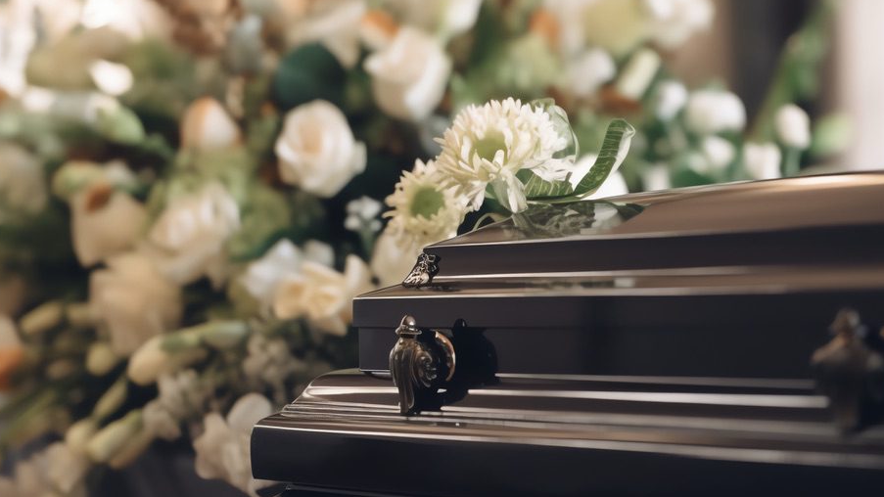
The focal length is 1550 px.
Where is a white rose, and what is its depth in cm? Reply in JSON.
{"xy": [323, 294], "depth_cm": 126.3}
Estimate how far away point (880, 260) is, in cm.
83.5
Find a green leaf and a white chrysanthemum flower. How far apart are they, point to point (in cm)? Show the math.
Green leaf: at (607, 158), depth ≈ 104.3 cm
White chrysanthemum flower: at (501, 151), depth ≈ 100.0 cm
Gap across the image ≈ 7.3 cm
Depth gap = 104.3 - 100.0 = 4.3 cm
Total distance = sqrt(gap across the image^2 + depth gap^2) = sqrt(7.3^2 + 4.3^2) = 8.5 cm
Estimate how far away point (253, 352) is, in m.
1.328
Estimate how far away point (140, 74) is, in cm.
165.5
